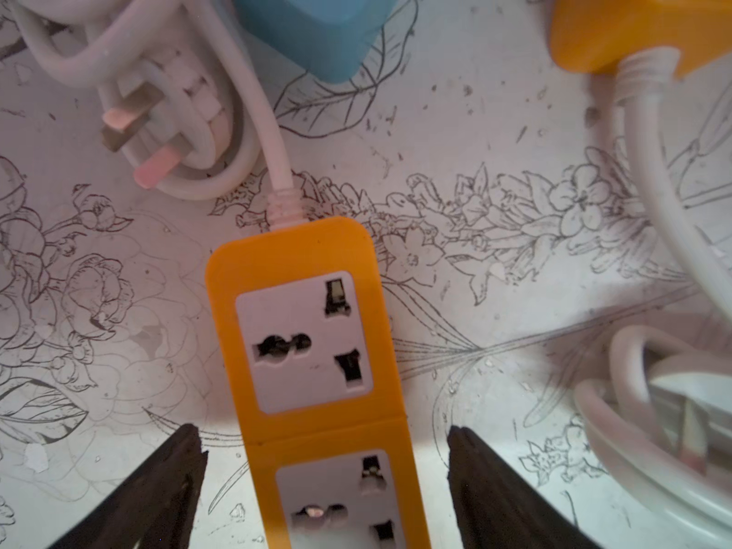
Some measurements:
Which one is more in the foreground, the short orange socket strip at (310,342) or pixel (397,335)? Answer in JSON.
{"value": "short orange socket strip at (310,342)"}
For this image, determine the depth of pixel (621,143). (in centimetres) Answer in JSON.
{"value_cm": 11.4}
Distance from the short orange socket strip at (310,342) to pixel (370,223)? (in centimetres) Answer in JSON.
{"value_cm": 4.8}
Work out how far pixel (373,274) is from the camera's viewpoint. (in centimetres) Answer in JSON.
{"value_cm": 7.8}
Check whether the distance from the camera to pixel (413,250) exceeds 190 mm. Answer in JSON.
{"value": false}
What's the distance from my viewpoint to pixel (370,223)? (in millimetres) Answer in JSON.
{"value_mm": 111}
